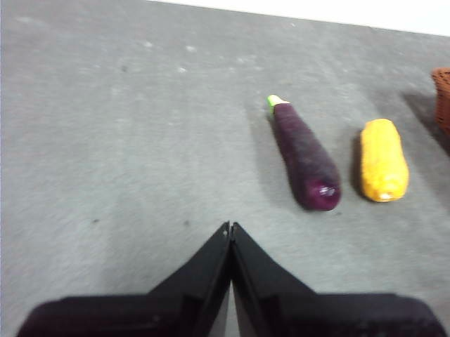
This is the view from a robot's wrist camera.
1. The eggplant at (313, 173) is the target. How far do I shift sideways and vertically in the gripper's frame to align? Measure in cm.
right: 7.6 centimetres and down: 3.5 centimetres
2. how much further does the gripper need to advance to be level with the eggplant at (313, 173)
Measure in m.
0.158 metres
